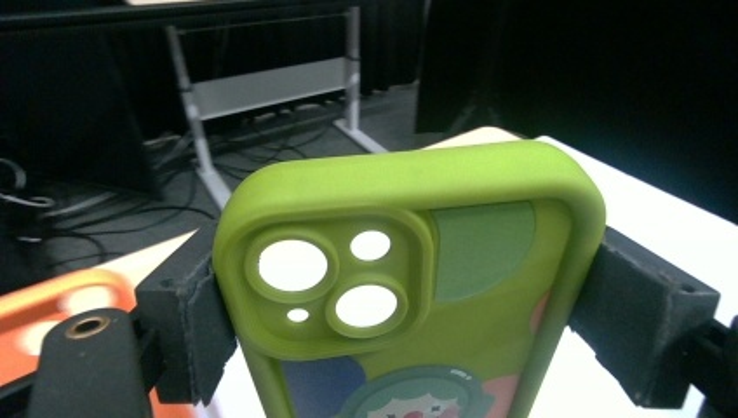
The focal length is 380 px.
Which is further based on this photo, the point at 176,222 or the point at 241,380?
the point at 176,222

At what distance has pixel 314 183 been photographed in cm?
6.8

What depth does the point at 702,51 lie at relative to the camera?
0.814 metres

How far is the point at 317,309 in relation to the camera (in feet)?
0.252

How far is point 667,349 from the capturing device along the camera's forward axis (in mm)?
65

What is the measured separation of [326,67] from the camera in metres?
1.720

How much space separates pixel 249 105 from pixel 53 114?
669 millimetres

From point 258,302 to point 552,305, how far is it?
0.208ft

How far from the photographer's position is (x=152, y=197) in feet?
4.292

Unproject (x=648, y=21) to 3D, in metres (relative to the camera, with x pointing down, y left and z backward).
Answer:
(-0.457, -0.680, -0.913)

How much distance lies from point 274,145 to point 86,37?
2.998 feet

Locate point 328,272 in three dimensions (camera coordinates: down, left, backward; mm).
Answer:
(12, 8, -71)

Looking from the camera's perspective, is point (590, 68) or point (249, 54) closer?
point (590, 68)

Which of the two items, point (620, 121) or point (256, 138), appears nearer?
point (620, 121)

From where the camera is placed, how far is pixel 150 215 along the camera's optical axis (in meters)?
1.432

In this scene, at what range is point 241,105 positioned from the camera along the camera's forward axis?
1596 mm

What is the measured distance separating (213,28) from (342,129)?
0.739m

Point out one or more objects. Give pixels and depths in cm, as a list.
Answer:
- green phone case (409, 288): 7.6 cm
